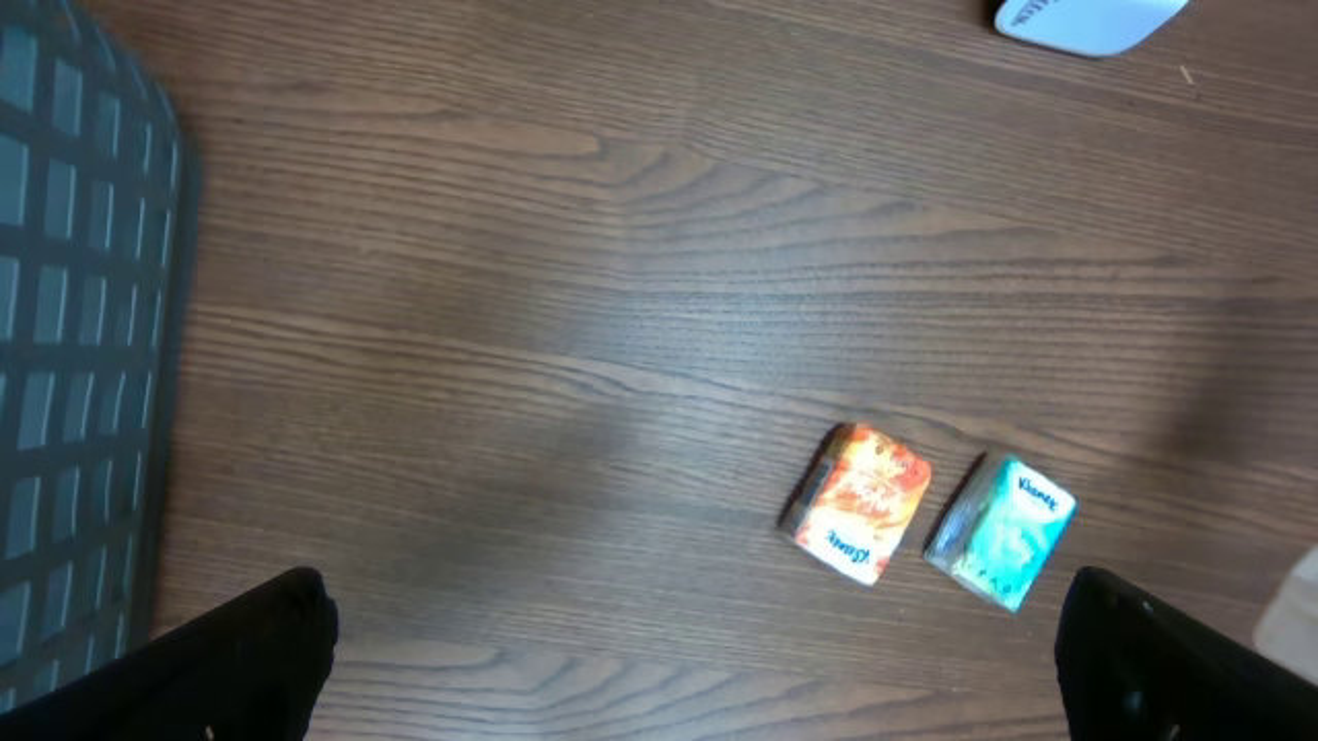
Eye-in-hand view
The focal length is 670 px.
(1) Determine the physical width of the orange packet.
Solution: 57 millimetres.
